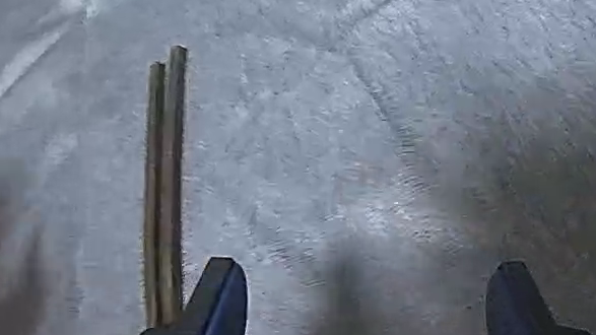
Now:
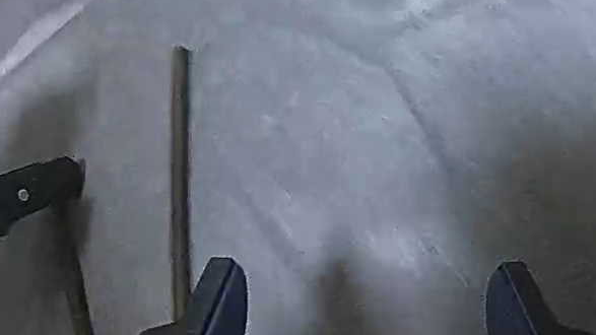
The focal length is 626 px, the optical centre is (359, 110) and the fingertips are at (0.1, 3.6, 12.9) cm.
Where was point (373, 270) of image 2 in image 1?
[355, 251]
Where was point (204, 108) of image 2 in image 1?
[182, 116]
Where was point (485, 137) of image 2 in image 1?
[440, 110]
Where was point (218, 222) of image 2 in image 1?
[203, 218]
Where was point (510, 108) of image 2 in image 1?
[460, 81]
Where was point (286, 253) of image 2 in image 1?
[267, 236]
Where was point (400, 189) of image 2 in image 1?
[367, 166]
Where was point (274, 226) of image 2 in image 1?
[255, 213]
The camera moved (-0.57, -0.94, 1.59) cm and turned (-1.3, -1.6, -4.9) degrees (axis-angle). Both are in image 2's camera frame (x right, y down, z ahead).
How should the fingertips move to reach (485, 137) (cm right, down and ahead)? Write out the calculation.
Same point in image 1: (440, 110)
Lens distortion: small
With the camera's turn undone = (440, 110) rotated by (1.3, 1.6, 4.9) degrees = (458, 103)
Shift in y = 103 - 137 = -34 px
Pixels from centre = 103 - 110 = -7 px
Depth = (focal length * move down - pixels from centre * move ahead) / shift = (626 * (-0.94) - (-7) * 1.59) / (-34) = (-588.44 - (-11.13)) / (-34) = -577.31 / (-34) = 17.0 cm
Right of the camera = (x - centre x) * depth / focal length = (485 - 359) * 17.0 / 626 = 3.4 cm
Down from the camera = (y - centre y) * depth / focal length = (137 - 110) * 17.0 / 626 = 0.7 cm
Offset = (right, down, depth) - fingertips = (3.4, 0.7, 17.0) - (0.1, 3.6, 12.9) = (3.3, -2.9, 4.1) cm
Between the fingers? no
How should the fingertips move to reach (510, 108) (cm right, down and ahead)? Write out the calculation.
Same point in image 1: (460, 81)
Lens distortion: small
With the camera's turn undone = (460, 81) rotated by (1.3, 1.6, 4.9) degrees = (481, 76)
Shift in y = 76 - 108 = -32 px
Pixels from centre = 76 - 110 = -34 px
Depth = (focal length * move down - pixels from centre * move ahead) / shift = (626 * (-0.94) - (-34) * 1.59) / (-32) = (-588.44 - (-54.06)) / (-32) = -534.38 / (-32) = 16.7 cm
Right of the camera = (x - centre x) * depth / focal length = (510 - 359) * 16.7 / 626 = 4.0 cm
Down from the camera = (y - centre y) * depth / focal length = (108 - 110) * 16.7 / 626 = -0.1 cm
Offset = (right, down, depth) - fingertips = (4.0, -0.1, 16.7) - (0.1, 3.6, 12.9) = (3.9, -3.7, 3.8) cm
Between the fingers? no
